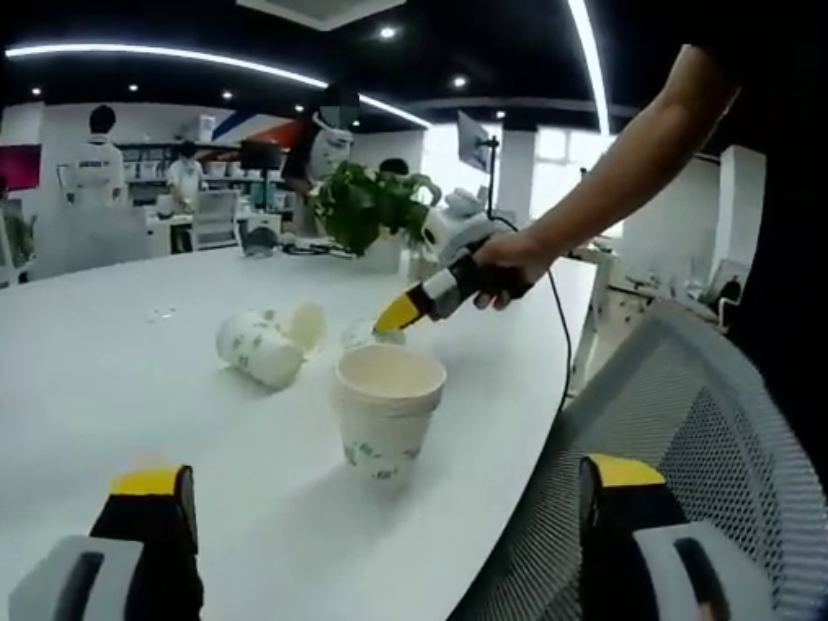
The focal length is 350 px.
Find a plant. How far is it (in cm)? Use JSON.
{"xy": [361, 203], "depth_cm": 82.8}
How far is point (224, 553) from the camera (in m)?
0.159
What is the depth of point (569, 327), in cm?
63.1
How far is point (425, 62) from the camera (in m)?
3.727
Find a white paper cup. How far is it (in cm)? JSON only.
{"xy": [252, 342], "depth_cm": 34.7}
